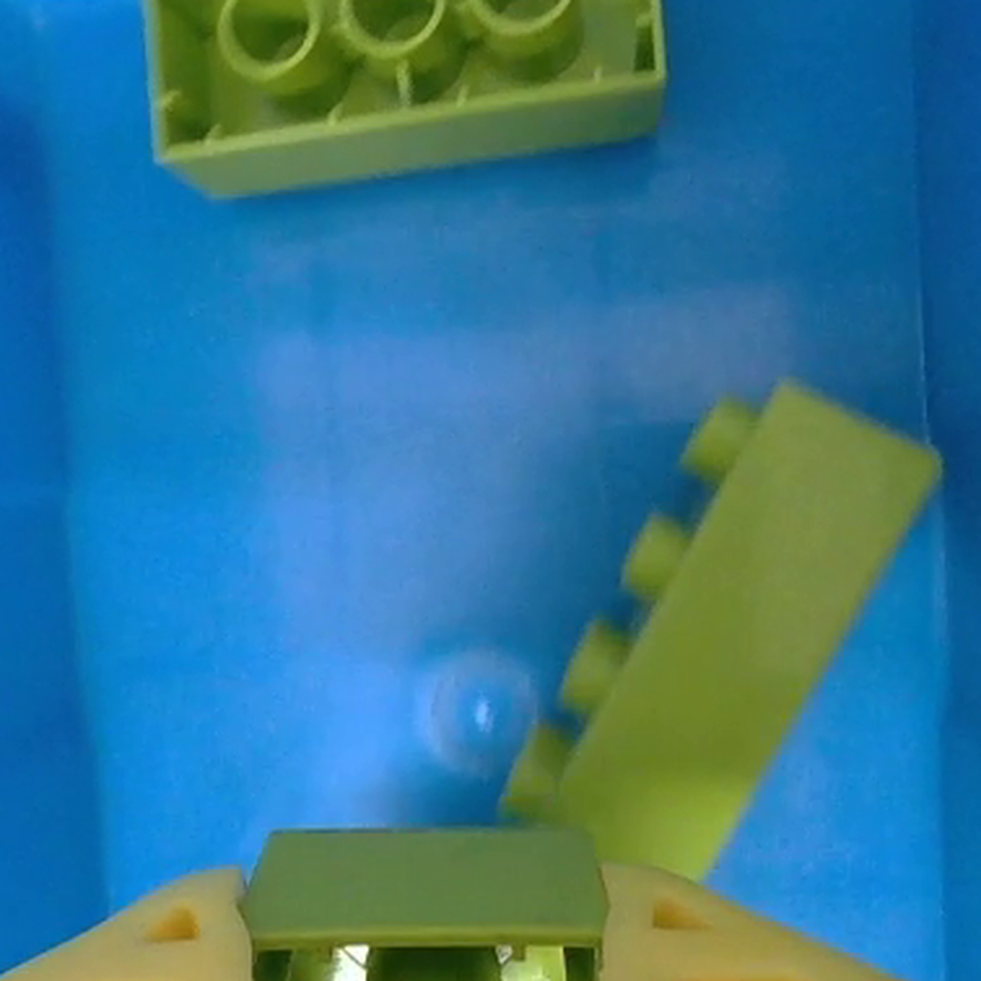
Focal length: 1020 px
**Question:** In the image from the wrist camera, what shift lines the gripper up on the lime green lego at pixel (421, 899)? Tell me briefly.
**Answer:** The move is 0.0 in to the left and 0.5 in up.

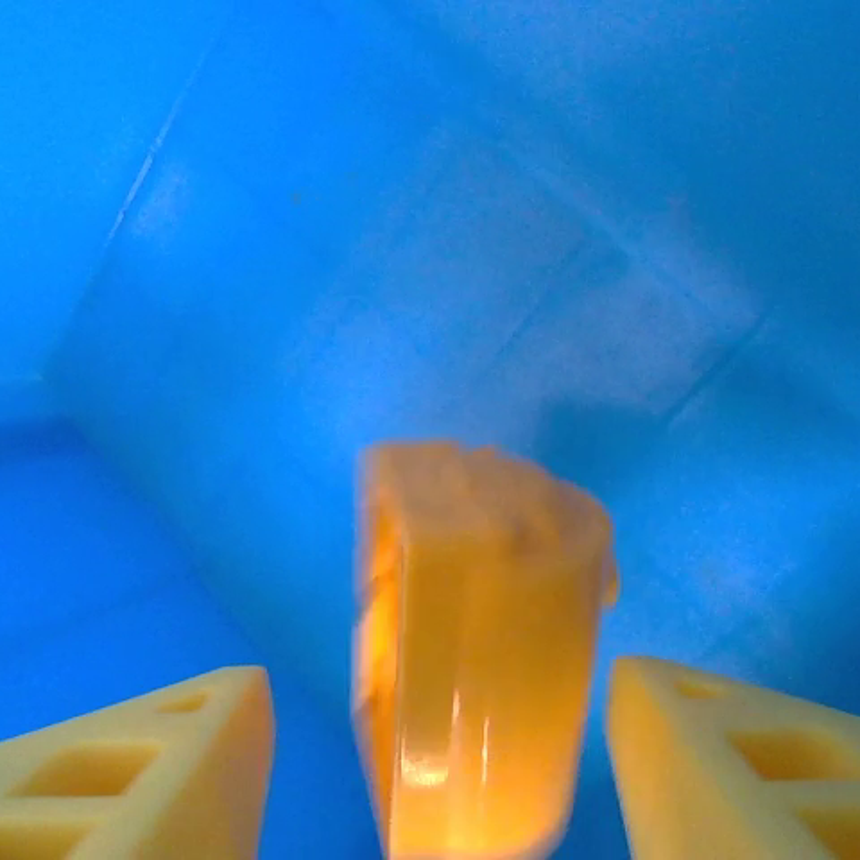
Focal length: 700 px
**Question:** In the image from the wrist camera, what shift lines the gripper up on the orange brick at pixel (484, 627)? Tell me briefly.
**Answer:** The move is 0.2 in to the right and 0.4 in up.

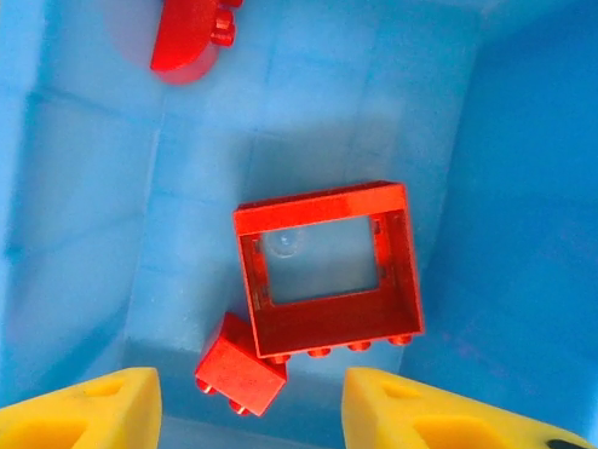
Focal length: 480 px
**Question:** In the image from the wrist camera, what shift lines the gripper up on the rounded red brick at pixel (194, 10)? Tell me briefly.
**Answer:** The move is 0.8 in to the left and 2.6 in up.

